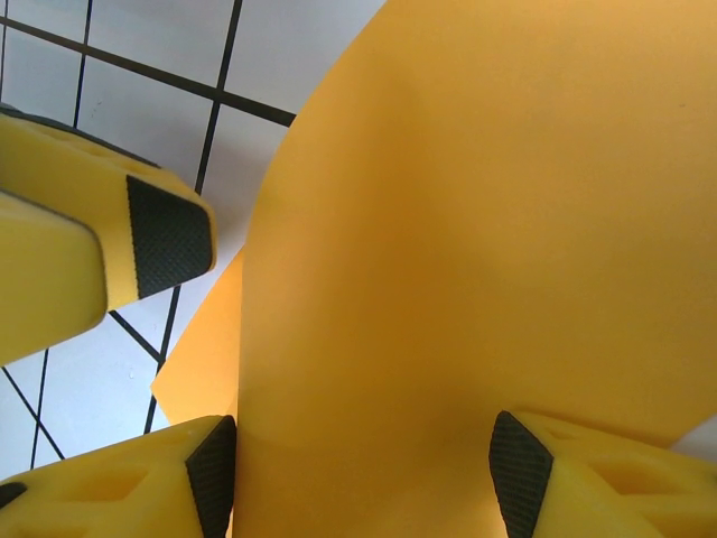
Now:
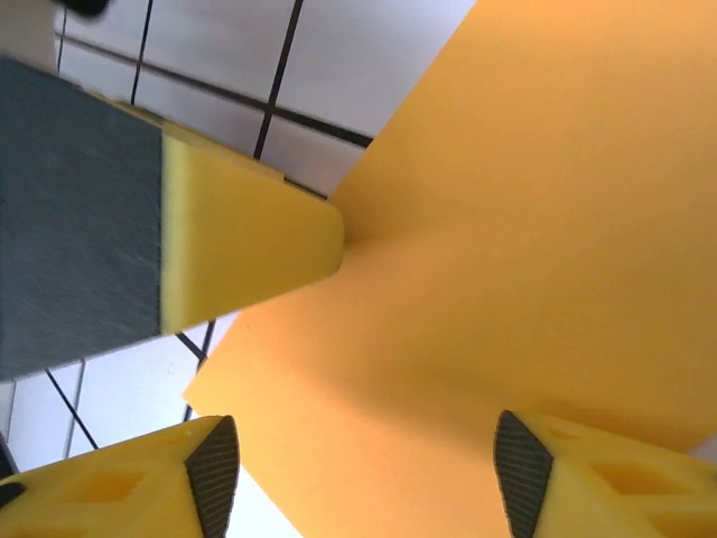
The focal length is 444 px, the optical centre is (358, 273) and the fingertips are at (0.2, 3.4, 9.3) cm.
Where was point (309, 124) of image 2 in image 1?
[259, 112]
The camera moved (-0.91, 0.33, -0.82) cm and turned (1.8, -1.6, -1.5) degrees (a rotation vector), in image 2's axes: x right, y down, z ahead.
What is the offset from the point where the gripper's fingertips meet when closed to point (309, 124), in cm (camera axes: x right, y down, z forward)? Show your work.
In image 1: (259, 112)
Lens distortion: small
With the camera's turn undone = (259, 112) rotated by (-1.8, 1.6, 1.5) degrees = (277, 126)
Disparity in x = 277 - 309 = -32 px
Pixels from centre = 277 - 358 = -81 px
Depth = (focal length * move right - pixels from centre * move ahead) / disparity = (444 * (-0.91) - (-81) * (-0.82)) / (-32) = (-404.04 - 66.42) / (-32) = -470.46 / (-32) = 14.7 cm
Right of the camera = (x - centre x) * depth / focal length = (309 - 358) * 14.7 / 444 = -1.6 cm
Down from the camera = (y - centre y) * depth / focal length = (124 - 273) * 14.7 / 444 = -4.9 cm
From the fingertips = (right, down, depth) - fingertips = (-1.6, -4.9, 14.7) - (0.2, 3.4, 9.3) = (-1.8, -8.3, 5.4) cm
If I closed now, would that point be between the fingertips? no
